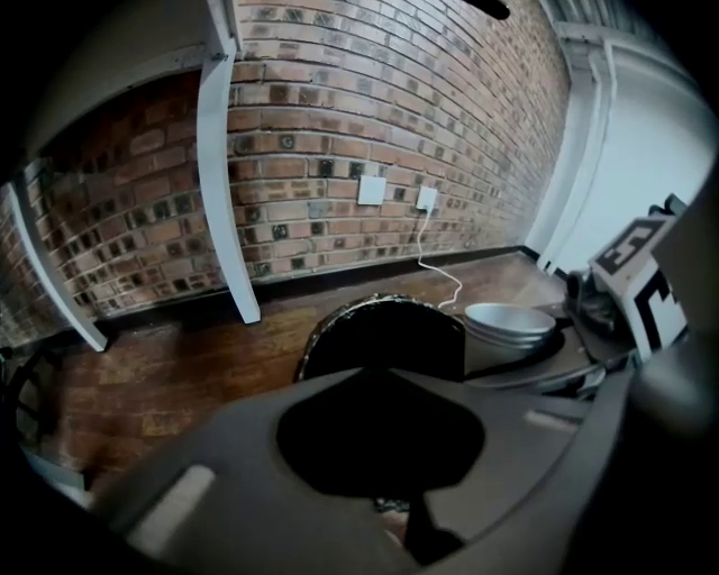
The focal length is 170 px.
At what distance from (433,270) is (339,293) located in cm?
52.7

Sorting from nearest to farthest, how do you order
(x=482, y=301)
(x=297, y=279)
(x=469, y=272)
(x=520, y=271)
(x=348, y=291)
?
(x=297, y=279)
(x=348, y=291)
(x=482, y=301)
(x=469, y=272)
(x=520, y=271)

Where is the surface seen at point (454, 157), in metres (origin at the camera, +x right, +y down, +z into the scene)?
(0.343, -0.493, 0.520)

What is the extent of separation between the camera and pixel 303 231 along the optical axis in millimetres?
465

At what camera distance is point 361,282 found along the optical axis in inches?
26.93

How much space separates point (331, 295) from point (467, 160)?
79.0 cm

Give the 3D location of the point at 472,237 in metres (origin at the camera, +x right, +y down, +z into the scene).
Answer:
(0.641, -0.284, 0.900)

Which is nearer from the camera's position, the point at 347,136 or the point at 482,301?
the point at 347,136

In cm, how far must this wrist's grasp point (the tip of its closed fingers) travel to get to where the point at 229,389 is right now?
44.2

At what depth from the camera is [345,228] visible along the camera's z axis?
521 millimetres

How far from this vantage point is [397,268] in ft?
2.426

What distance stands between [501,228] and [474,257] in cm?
35.2

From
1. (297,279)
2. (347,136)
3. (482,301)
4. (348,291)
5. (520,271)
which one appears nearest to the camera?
(347,136)

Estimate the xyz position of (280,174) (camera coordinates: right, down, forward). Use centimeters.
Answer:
(-20.9, -27.0, 34.5)

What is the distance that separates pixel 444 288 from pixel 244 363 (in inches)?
32.02

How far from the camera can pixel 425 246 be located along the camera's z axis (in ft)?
2.461

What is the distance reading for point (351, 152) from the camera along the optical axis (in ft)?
1.258

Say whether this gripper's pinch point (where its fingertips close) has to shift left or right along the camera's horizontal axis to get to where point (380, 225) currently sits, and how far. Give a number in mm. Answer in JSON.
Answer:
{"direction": "right", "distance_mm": 43}

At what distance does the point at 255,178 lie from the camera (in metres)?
0.323

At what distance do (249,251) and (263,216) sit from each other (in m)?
0.109

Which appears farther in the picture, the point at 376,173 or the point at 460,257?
the point at 460,257

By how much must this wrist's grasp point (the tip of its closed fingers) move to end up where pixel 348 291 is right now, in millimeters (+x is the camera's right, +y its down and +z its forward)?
(-72, -27, 531)

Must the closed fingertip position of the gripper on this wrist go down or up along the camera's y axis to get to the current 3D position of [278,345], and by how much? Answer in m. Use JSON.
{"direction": "down", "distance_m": 0.117}

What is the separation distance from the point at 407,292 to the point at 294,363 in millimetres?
491

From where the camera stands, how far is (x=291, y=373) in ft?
1.239

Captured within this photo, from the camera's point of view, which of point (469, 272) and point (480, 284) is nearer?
point (480, 284)

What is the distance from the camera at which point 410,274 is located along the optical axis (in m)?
0.796
